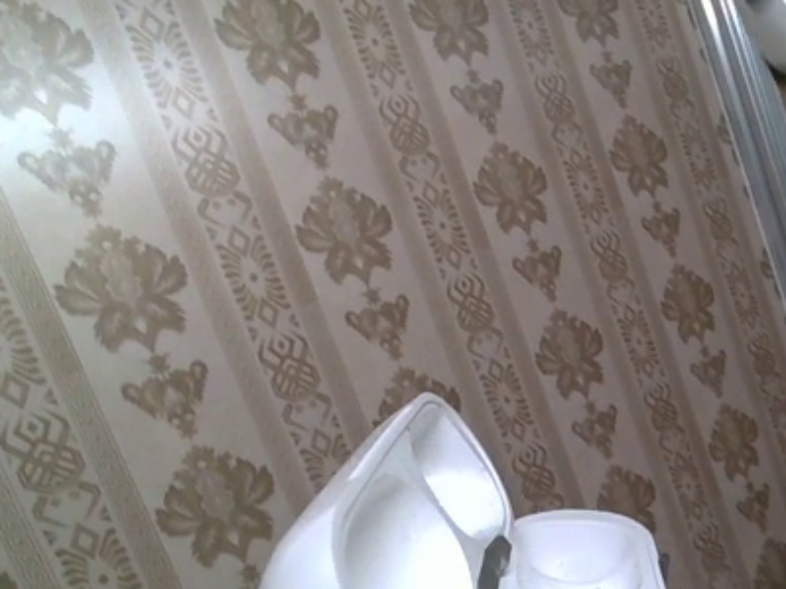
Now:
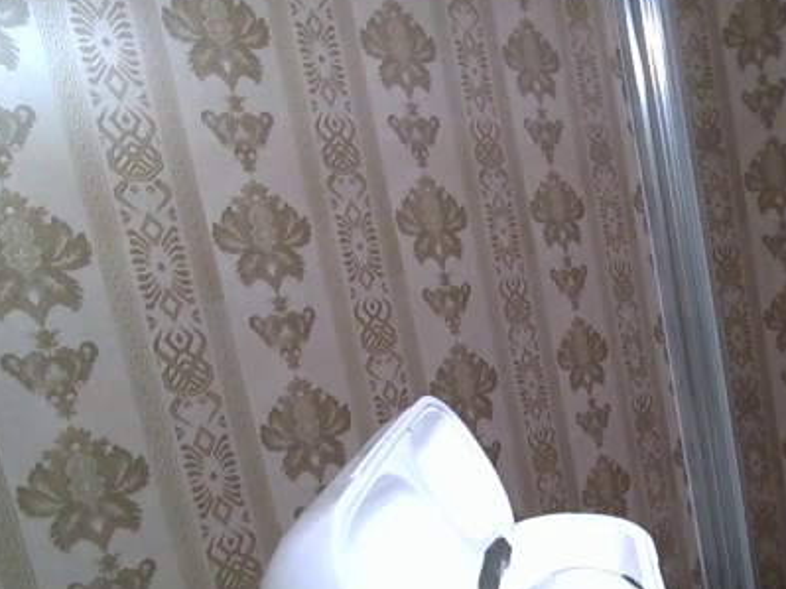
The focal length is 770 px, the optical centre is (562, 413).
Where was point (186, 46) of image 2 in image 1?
[242, 54]
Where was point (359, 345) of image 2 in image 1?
[457, 326]
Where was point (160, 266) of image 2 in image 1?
[252, 277]
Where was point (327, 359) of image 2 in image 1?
[427, 344]
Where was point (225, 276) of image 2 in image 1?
[315, 277]
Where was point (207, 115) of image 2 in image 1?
[273, 119]
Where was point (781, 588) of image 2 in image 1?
out of view
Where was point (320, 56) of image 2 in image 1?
[372, 39]
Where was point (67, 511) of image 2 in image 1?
[204, 527]
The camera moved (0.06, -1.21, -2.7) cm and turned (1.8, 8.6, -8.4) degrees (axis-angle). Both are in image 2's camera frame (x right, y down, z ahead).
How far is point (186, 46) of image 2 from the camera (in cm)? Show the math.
Same point in image 1: (242, 54)
Lens distortion: small
Corrected for the turn = (242, 54) rotated by (-1.8, -8.6, 8.4) degrees = (163, 5)
Parallax in y = 5 - 46 = -41 px
Pixels from centre = 5 - 413 = -408 px
Depth = (focal length * move down - pixels from centre * move ahead) / parallax = (770 * (-1.21) - (-408) * (-2.7)) / (-41) = (-931.7 - 1101.6) / (-41) = -2033.3 / (-41) = 49.6 cm
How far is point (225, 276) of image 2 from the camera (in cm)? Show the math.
Same point in image 1: (315, 277)
Lens distortion: small
Corrected for the turn = (315, 277) rotated by (-1.8, -8.6, 8.4) degrees = (205, 249)
Parallax in y = 249 - 276 = -27 px
Pixels from centre = 249 - 413 = -164 px
Depth = (focal length * move down - pixels from centre * move ahead) / parallax = (770 * (-1.21) - (-164) * (-2.7)) / (-27) = (-931.7 - 442.8) / (-27) = -1374.5 / (-27) = 50.9 cm
